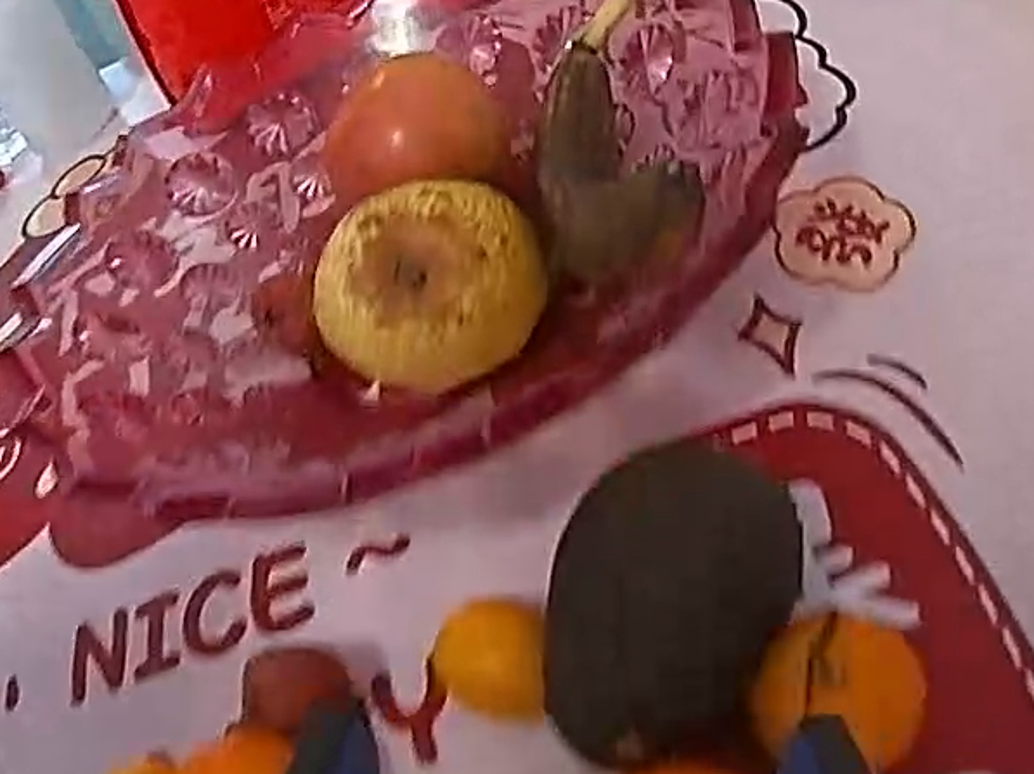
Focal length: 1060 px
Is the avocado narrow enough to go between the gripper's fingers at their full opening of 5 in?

yes

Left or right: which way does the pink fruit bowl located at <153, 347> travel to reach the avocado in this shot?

right

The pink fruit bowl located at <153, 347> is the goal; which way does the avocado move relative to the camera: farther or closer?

farther

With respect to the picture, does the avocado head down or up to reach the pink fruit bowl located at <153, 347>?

up

